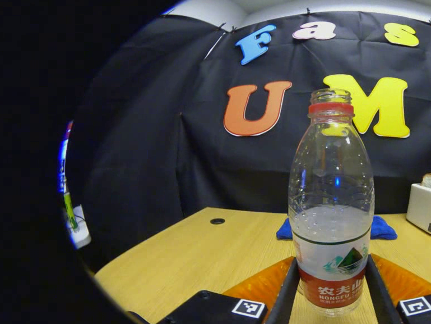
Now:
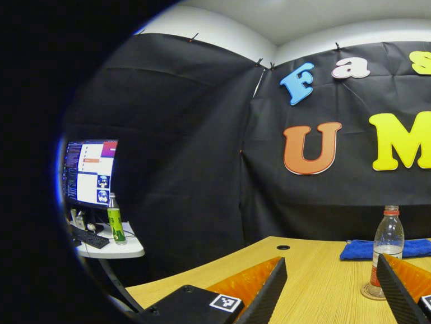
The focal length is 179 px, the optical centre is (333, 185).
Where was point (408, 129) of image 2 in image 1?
[366, 93]
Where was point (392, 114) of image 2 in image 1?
[351, 76]
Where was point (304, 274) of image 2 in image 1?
[236, 253]
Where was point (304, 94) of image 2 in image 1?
[258, 53]
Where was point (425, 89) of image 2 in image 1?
[393, 57]
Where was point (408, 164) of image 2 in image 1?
[362, 130]
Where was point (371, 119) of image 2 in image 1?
[326, 79]
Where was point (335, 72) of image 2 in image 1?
[297, 33]
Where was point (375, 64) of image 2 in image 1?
[344, 29]
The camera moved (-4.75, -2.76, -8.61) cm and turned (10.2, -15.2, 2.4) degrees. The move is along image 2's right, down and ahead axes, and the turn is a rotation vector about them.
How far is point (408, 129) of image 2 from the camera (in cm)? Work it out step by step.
In image 1: (366, 93)
Lens distortion: too large to triangulate
Estimated depth ≈ 68.7 cm
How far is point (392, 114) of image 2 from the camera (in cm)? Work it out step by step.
In image 1: (351, 76)
Lens distortion: too large to triangulate
Estimated depth ≈ 71.5 cm
